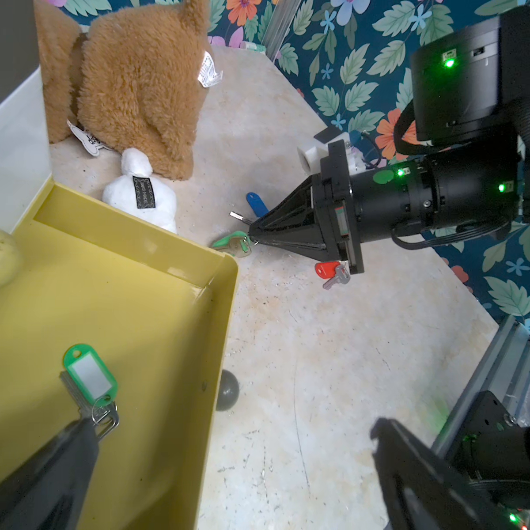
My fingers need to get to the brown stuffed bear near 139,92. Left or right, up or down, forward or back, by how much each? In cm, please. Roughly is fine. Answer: left: 10 / up: 10 / forward: 26
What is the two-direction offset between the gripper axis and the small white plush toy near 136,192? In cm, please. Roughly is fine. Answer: left: 10 / up: 2
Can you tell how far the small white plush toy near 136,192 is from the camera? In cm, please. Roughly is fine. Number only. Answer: 28
